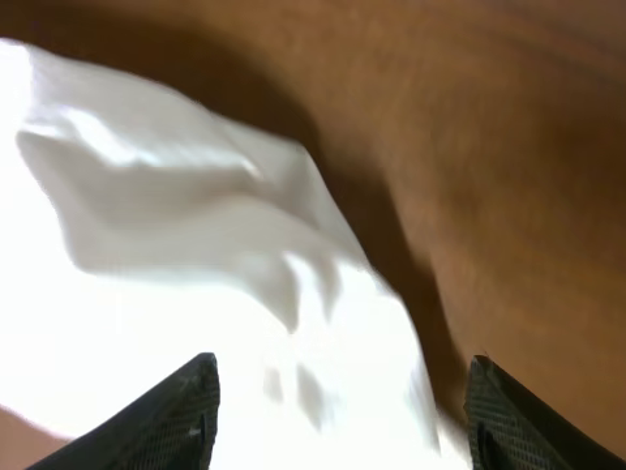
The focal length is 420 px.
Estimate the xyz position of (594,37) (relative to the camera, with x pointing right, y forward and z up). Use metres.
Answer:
(0.107, 0.151, 0.075)

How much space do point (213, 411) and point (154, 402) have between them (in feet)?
0.080

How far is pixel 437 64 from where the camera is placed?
0.556ft

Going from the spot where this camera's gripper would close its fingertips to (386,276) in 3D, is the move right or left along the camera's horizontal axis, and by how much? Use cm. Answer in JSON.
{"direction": "right", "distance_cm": 2.6}

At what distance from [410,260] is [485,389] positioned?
0.328 feet

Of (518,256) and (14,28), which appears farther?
(14,28)

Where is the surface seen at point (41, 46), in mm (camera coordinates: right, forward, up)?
(-141, 228, 98)

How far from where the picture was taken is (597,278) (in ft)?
0.514

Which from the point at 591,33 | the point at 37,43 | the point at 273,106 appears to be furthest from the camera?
the point at 37,43

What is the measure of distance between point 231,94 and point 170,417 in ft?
0.521

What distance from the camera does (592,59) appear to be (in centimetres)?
15.2

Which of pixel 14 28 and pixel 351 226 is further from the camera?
pixel 14 28

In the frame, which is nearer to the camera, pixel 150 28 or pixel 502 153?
pixel 502 153

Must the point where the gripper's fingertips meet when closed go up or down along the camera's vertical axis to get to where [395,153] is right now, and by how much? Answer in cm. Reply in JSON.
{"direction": "up", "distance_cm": 6.9}

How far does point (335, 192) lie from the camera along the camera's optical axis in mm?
186

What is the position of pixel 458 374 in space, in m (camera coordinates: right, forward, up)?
(0.062, 0.175, -0.059)

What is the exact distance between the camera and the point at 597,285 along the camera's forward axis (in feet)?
0.515

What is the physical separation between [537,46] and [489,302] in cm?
10.3

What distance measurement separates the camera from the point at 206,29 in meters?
0.199

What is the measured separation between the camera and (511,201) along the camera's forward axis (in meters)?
0.165

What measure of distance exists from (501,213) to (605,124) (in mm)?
51

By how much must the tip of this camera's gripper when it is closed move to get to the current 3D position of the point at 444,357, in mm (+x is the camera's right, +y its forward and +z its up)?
(49, 82, -18)

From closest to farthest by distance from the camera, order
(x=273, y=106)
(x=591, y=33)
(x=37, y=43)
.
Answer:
(x=591, y=33), (x=273, y=106), (x=37, y=43)

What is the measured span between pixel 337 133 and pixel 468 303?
3.60 inches

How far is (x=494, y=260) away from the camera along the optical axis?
168 mm

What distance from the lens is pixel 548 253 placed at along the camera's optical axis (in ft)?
0.530

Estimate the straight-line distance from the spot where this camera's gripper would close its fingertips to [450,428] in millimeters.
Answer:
110
